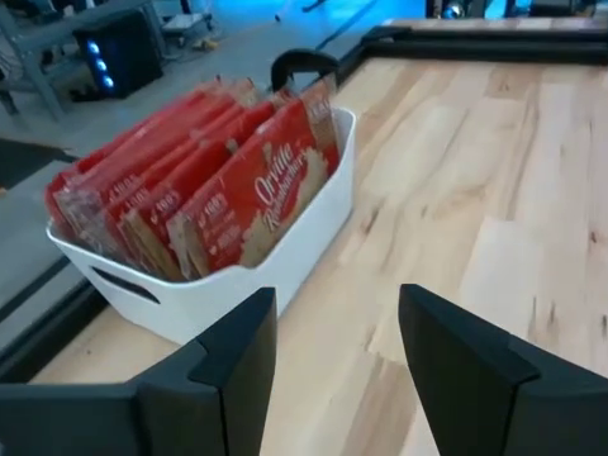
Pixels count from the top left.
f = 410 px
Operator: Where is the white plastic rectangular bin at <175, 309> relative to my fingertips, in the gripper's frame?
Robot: 0.078 m to the left / 0.061 m down / 0.099 m forward
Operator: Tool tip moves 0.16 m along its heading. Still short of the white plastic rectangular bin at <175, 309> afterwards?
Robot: no
